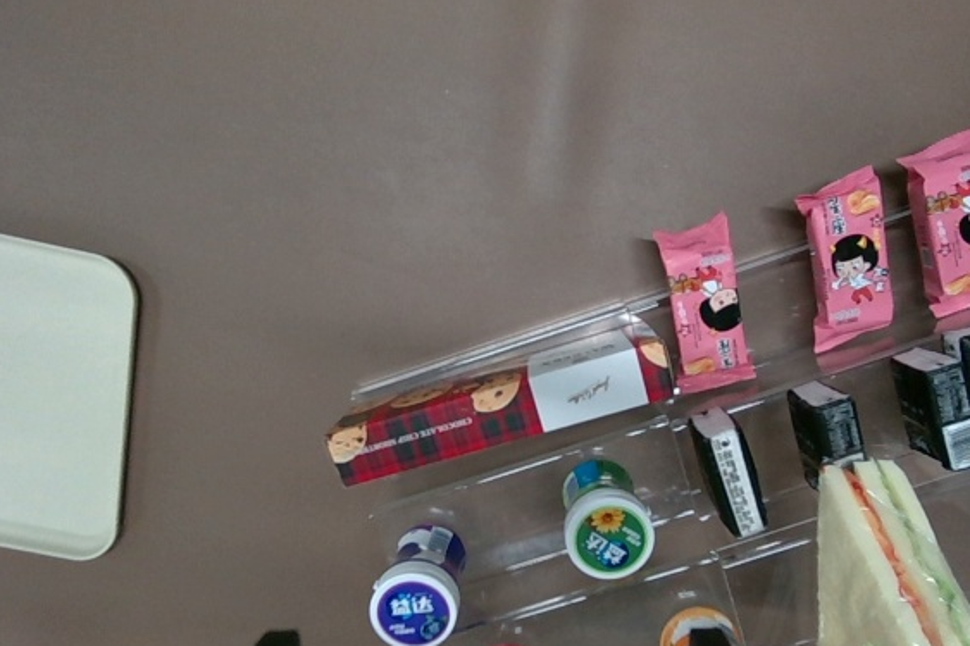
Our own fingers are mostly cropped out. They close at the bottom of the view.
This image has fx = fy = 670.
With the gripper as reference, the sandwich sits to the right.
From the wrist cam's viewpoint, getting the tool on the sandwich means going down.
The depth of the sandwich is 352 mm.
